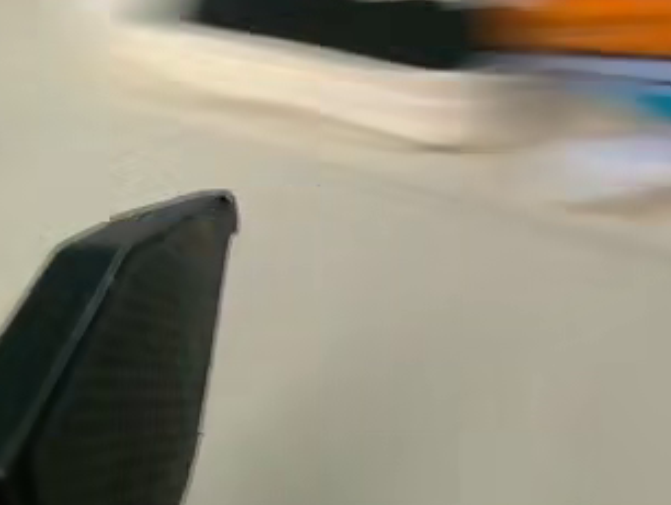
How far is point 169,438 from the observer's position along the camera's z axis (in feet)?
0.28

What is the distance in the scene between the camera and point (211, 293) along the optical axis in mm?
97

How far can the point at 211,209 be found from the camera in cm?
9.7

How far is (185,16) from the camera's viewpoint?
1.488 feet

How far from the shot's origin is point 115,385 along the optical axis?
7.1 centimetres

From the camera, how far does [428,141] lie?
0.43 metres
